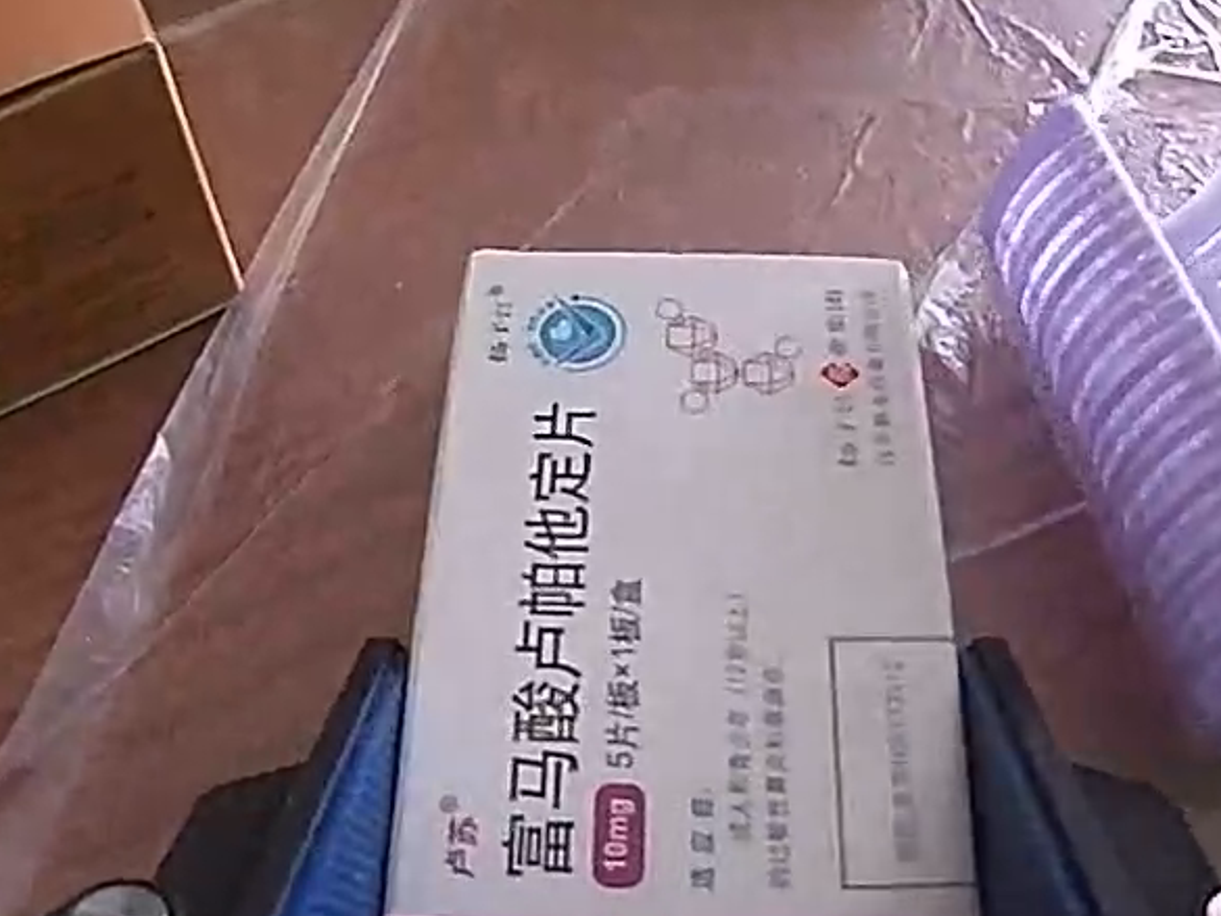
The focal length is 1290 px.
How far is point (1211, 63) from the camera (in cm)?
19.3
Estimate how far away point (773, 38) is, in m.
0.19
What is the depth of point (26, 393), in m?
0.14
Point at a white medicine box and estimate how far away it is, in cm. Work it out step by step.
Location: (693, 662)
Opposite edges: (404, 704), (960, 711)
Apparent span = sqrt((960 - 404)^2 + (711 - 704)^2) = 556 px
Actual span: about 4.8 cm
Distance = focal length * actual span / apparent span = 1290 * 4.8 / 556 = 11.1 cm
